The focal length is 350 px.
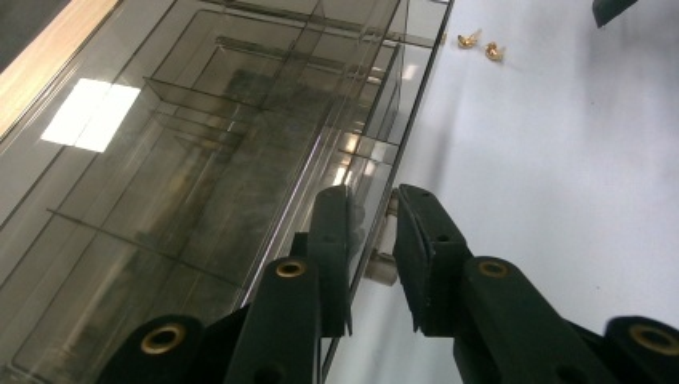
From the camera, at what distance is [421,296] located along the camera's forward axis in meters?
0.08

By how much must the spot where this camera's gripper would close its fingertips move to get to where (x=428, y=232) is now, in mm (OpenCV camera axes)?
(11, 2, -32)

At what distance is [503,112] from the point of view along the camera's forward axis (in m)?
0.24

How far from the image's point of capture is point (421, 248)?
82mm

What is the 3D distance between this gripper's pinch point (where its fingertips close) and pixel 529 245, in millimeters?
143

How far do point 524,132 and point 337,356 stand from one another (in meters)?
0.19

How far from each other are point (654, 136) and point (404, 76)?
173mm

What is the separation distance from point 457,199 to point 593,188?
0.285ft

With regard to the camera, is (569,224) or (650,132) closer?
(569,224)

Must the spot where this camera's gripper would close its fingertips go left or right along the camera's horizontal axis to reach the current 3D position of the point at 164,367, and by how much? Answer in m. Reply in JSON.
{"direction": "left", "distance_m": 0.036}

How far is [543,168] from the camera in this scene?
227 mm

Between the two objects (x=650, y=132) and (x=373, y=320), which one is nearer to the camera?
(x=373, y=320)

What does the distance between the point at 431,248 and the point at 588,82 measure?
0.25 m

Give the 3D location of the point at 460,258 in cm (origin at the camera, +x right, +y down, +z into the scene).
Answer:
(2.7, 1.5, 7.7)

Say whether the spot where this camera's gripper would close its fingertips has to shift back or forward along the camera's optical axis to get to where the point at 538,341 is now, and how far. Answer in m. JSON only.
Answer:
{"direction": "back", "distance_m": 0.060}

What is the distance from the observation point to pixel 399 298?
201mm

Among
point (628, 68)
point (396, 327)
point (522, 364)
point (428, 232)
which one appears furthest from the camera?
point (628, 68)

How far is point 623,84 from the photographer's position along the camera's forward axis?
0.25 metres

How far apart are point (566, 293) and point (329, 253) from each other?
18.2 cm

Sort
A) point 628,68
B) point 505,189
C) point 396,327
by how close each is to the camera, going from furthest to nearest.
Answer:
point 628,68 > point 505,189 > point 396,327

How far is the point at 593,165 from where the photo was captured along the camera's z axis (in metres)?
0.23

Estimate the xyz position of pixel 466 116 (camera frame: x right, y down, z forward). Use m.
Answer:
(0.090, -0.054, 0.246)

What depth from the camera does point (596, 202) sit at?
8.51 inches

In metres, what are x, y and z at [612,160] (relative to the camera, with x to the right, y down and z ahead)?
(0.179, -0.021, 0.226)

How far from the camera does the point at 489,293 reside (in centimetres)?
6.5

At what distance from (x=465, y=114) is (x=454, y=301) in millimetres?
197
